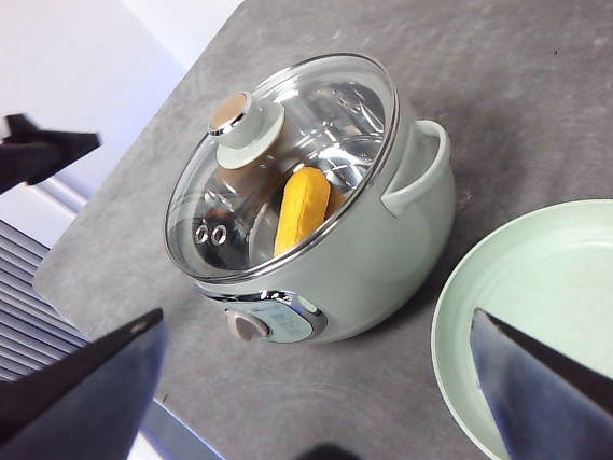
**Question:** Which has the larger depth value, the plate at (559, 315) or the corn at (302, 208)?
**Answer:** The corn.

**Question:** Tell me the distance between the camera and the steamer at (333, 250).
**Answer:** 33.9 cm.

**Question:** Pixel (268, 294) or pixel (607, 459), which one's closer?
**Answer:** Pixel (607, 459).

